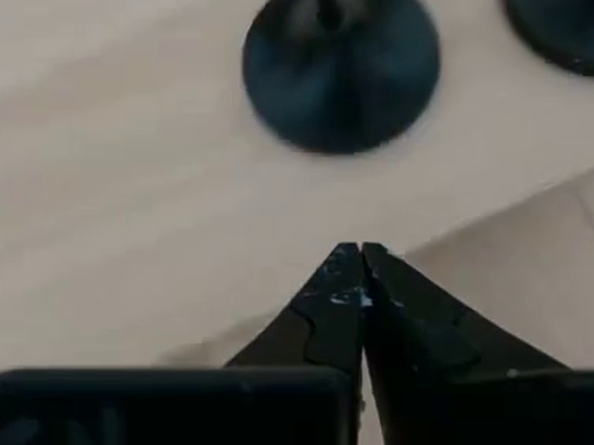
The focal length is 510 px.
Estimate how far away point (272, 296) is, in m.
0.165
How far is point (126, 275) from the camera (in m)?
0.175
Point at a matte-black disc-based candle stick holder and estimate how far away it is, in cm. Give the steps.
Position in the image: (340, 46)
Edge pixels: (264, 7), (439, 53)
Apparent size = √((439 - 264)² + (53 - 7)²) = 181 px
Physical size ≈ 6.4 cm
Depth = focal length × physical size / apparent size = 510 × 6.4 / 181 = 18.0 cm
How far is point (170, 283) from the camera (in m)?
0.172
